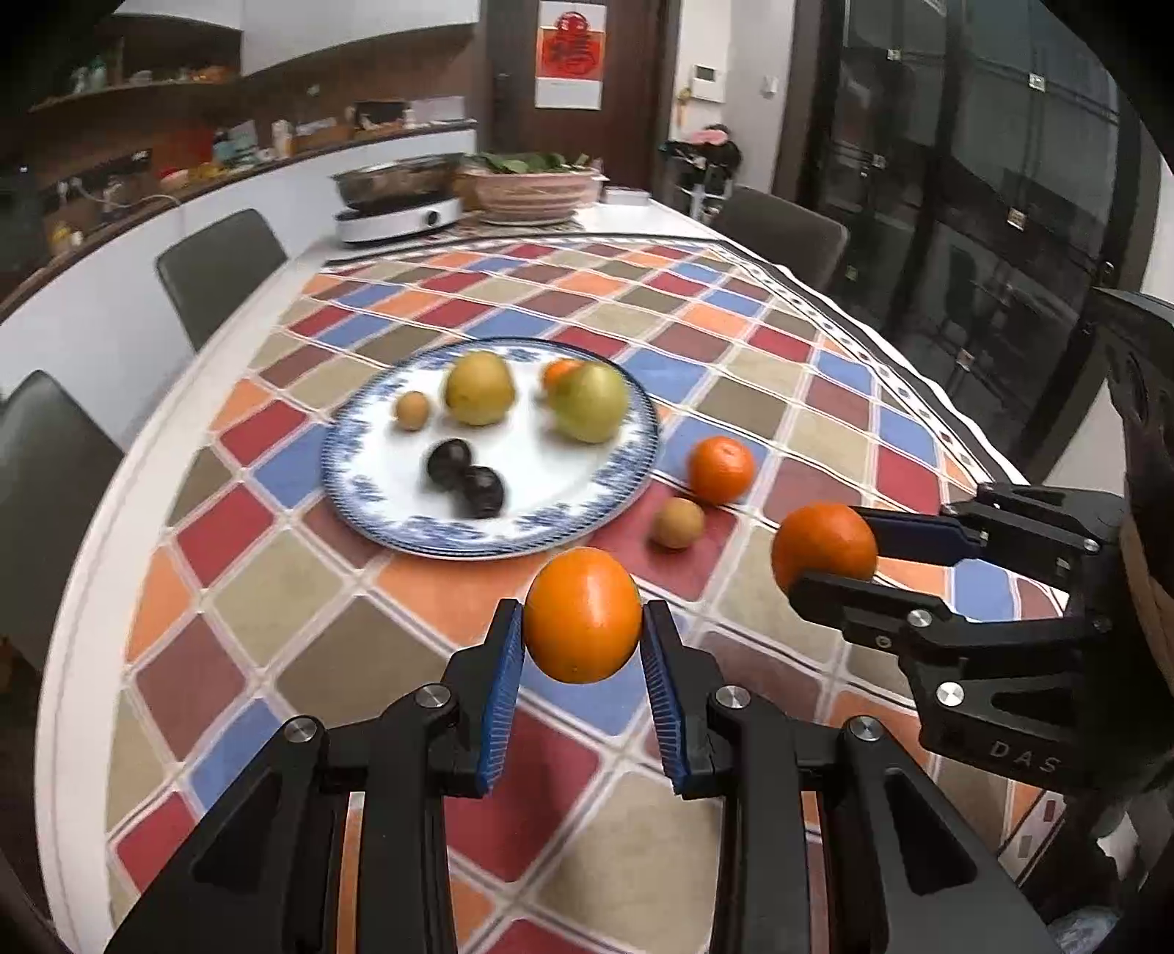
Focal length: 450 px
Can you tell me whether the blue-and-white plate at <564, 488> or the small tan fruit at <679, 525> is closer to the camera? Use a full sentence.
In this photo, of the blue-and-white plate at <564, 488> and the small tan fruit at <679, 525>, the one closer to the camera is the small tan fruit.
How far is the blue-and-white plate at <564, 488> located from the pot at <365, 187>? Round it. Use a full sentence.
The distance from the blue-and-white plate at <564, 488> to the pot at <365, 187> is 75 centimetres.
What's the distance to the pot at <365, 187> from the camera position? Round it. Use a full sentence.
The range from the camera to the pot at <365, 187> is 59 centimetres.
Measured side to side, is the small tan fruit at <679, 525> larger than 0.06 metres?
no
